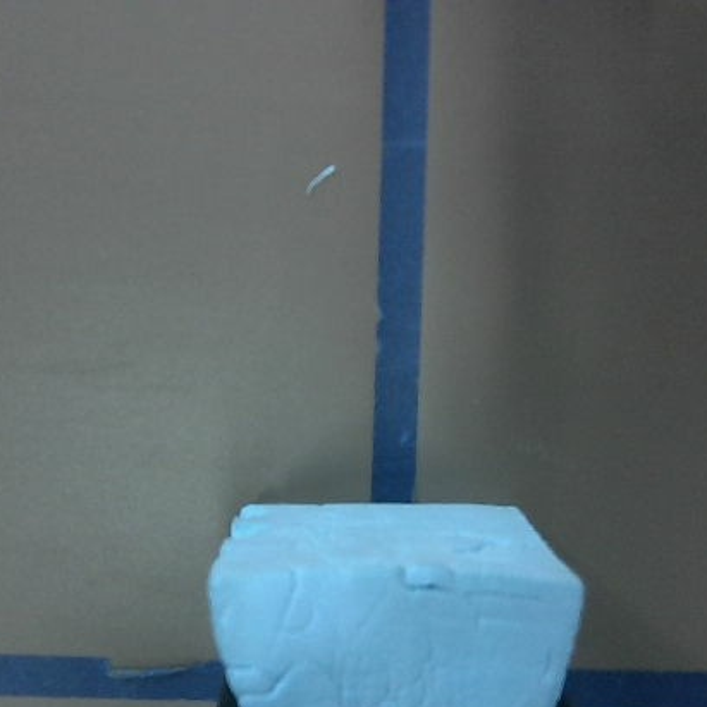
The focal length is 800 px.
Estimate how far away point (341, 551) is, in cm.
13.5
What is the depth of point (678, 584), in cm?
18.1
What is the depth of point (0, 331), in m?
0.176
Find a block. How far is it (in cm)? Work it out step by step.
Pixel: (396, 637)
Edges: (224, 664), (566, 664)
Size in pixels = 566 - 224 = 342 px
Real size ≈ 5.5 cm
Depth = focal length * real size / size in pixels = 800 * 5.5 / 342 = 12.9 cm
